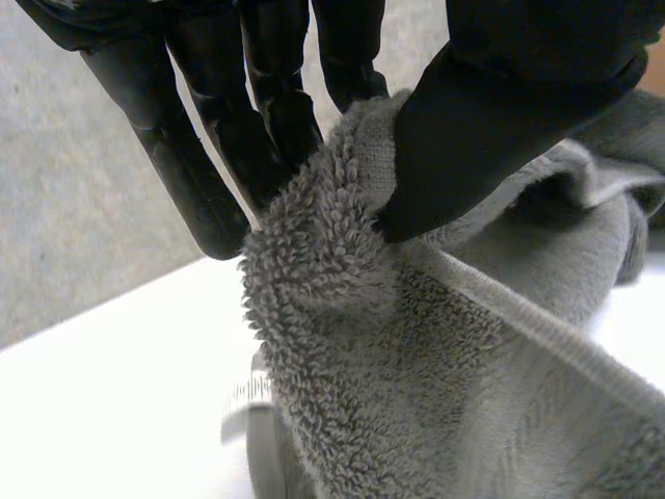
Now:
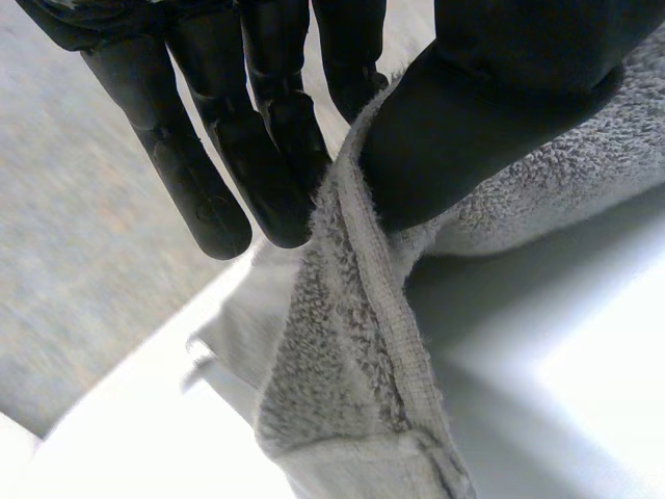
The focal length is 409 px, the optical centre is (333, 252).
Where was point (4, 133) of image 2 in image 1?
out of view
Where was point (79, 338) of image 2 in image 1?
out of view
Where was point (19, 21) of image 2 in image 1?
out of view
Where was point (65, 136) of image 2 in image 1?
out of view
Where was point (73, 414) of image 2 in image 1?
out of view
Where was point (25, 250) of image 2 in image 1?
out of view
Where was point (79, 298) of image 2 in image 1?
out of view
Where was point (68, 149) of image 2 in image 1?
out of view
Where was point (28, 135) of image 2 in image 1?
out of view
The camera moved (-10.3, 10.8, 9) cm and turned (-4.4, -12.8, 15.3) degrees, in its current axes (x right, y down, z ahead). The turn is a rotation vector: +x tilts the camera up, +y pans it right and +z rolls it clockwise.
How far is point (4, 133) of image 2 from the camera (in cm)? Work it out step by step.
In image 1: out of view, so can't triangulate
Depth by eye ≈ 47.3 cm
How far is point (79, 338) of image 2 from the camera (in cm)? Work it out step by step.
In image 1: out of view, so can't triangulate
Depth by eye ≈ 52.6 cm
